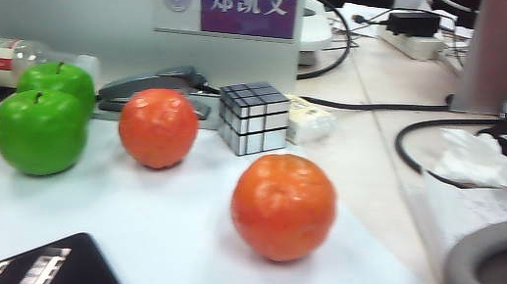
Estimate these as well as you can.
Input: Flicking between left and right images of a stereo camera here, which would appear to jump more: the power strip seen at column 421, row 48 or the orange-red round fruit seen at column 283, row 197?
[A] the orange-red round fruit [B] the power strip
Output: A
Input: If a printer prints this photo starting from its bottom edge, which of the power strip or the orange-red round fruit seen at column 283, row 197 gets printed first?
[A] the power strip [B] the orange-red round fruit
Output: B
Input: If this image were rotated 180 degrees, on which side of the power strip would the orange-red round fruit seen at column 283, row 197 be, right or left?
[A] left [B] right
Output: B
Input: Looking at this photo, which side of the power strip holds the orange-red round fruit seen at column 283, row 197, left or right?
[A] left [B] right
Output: A
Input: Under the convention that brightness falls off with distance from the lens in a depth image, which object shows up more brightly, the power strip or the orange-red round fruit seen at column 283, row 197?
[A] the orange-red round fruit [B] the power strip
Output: A
